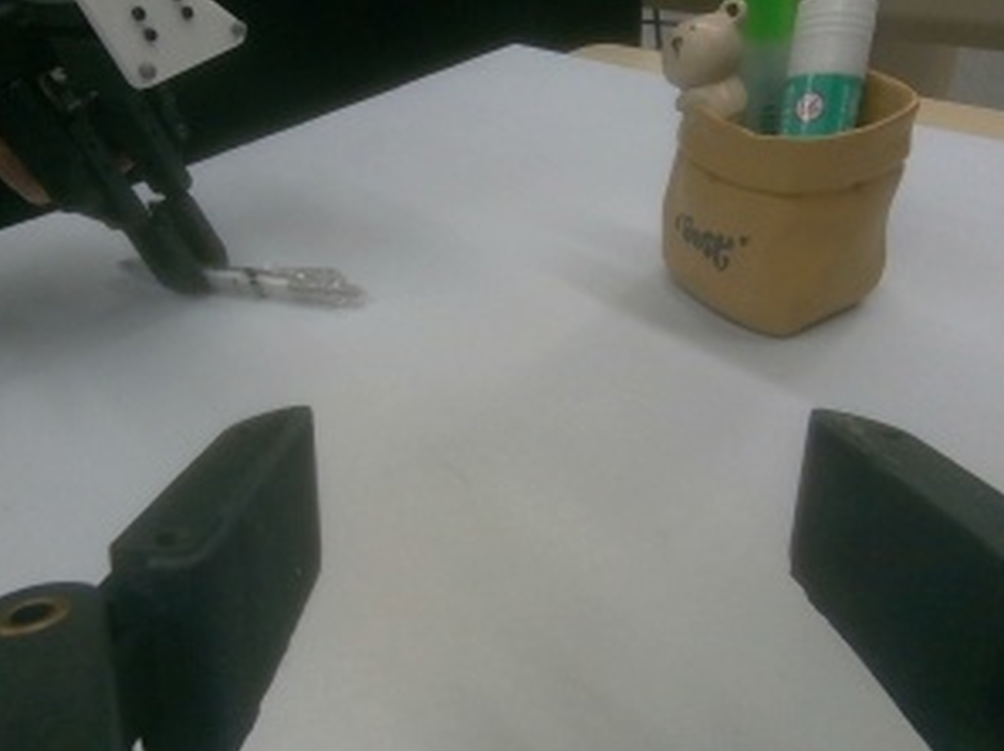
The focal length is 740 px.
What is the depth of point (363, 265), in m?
0.358
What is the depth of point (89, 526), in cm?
24.6
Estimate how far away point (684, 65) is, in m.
0.249
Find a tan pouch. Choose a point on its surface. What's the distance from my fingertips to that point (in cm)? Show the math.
Where the fingertips would meet: pixel (546, 459), depth ≈ 11.2 cm
Tan pouch: pixel (775, 201), depth ≈ 24.2 cm
Forward = object depth − fingertip depth = 24.2 − 11.2 = 13.0 cm
Right of the fingertips ≈ 8.7 cm
Down from the fingertips ≈ -7.6 cm
Total distance = √(forward² + right² + down²) = √(13.0² + 8.7² + (-7.6)²) = 17.4 cm
